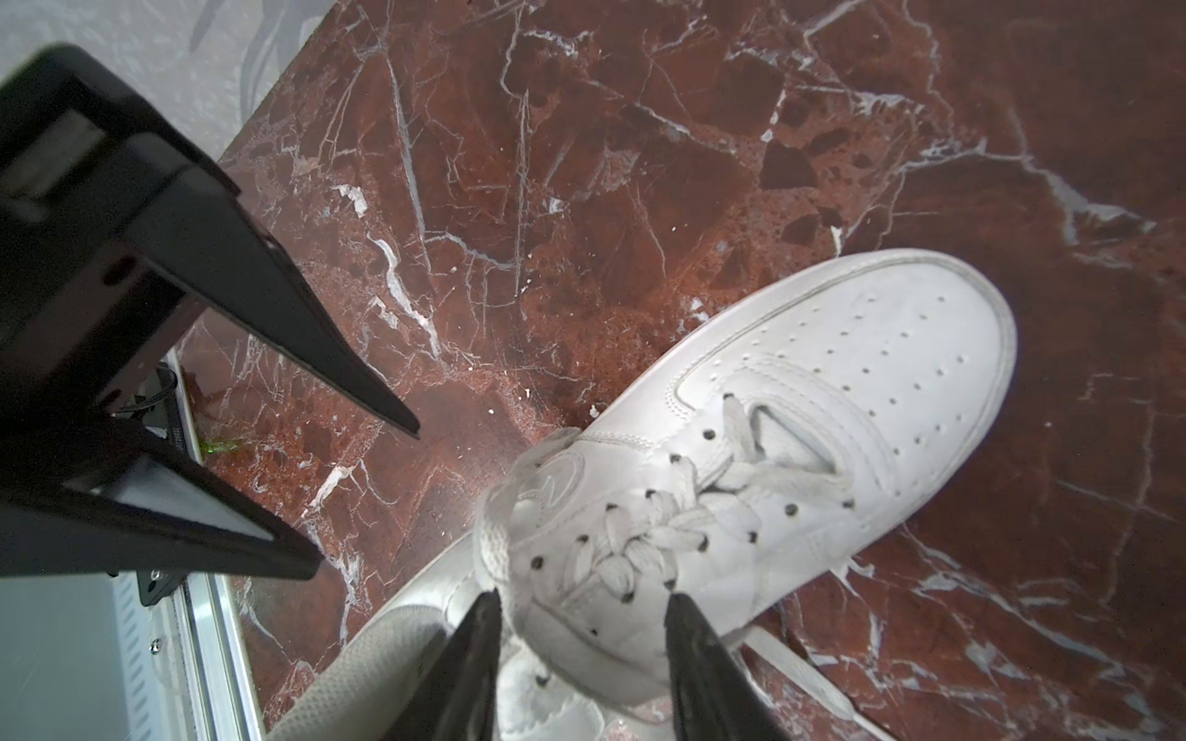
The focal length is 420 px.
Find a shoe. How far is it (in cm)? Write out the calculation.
Position in the image: (805, 420)
Edge pixels: (516, 632), (993, 286)
Apparent span = sqrt((993 - 516)^2 + (632 - 286)^2) = 589 px
True span: about 16.7 cm
Distance from the camera = focal length * true span / apparent span = 420 * 16.7 / 589 = 11.9 cm
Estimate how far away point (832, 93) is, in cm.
20.6
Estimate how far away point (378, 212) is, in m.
0.325
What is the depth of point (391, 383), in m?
0.283
